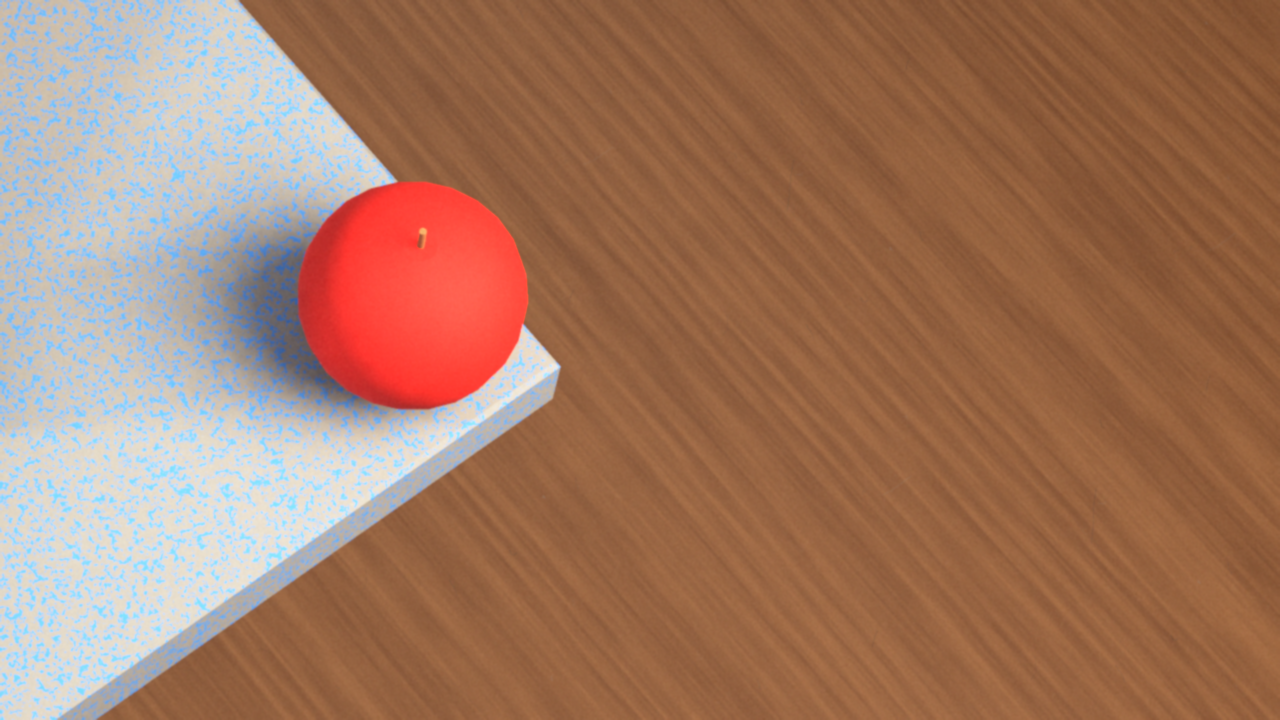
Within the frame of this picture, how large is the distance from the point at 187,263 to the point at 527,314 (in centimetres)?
108.4

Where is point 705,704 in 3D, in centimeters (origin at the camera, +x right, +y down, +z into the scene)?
(4.1, 21.4, 224.6)

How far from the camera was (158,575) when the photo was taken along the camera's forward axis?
3.994 ft

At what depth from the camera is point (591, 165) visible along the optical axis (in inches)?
94.75

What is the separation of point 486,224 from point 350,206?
0.046 metres

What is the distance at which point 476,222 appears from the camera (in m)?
1.217

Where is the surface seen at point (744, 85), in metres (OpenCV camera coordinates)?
(0.071, -0.186, 2.450)

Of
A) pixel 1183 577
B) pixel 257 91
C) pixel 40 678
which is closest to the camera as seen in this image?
pixel 40 678

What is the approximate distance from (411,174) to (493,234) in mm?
1173

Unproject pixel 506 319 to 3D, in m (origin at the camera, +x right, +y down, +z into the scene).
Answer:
(-0.045, -0.014, 1.217)

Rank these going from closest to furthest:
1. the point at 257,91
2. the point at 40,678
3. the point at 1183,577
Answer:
the point at 40,678, the point at 257,91, the point at 1183,577

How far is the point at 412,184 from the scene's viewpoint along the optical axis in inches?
48.31

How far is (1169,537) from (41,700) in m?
1.268

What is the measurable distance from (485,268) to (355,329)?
48mm

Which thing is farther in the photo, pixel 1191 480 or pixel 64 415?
pixel 1191 480

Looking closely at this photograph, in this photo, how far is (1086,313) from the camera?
7.894ft

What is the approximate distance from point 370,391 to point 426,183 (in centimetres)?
7.4

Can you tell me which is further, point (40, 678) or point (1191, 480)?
point (1191, 480)

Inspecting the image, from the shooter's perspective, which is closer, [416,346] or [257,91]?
[416,346]

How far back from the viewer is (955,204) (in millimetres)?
2430

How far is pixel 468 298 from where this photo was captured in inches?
47.41

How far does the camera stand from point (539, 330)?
92.40 inches

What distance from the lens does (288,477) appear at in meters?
1.239
